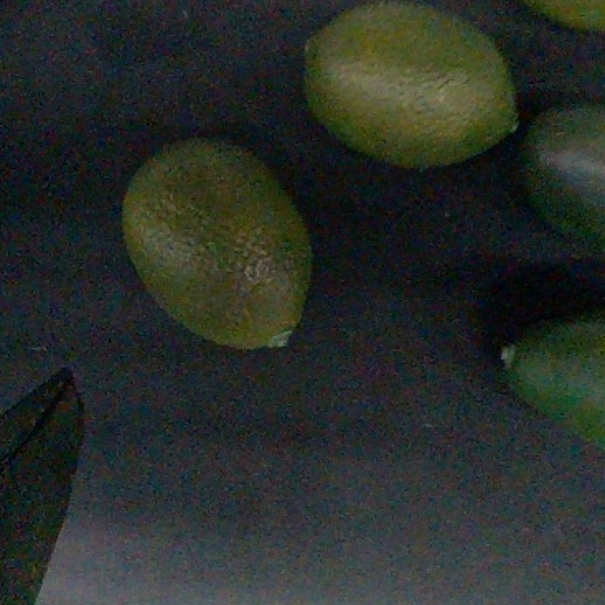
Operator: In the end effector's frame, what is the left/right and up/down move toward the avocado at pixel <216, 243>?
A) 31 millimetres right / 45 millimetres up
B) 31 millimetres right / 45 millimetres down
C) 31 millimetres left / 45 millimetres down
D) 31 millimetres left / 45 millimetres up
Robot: C) 31 millimetres left / 45 millimetres down
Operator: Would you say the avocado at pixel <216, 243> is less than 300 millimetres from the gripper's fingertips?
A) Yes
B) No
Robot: A) Yes
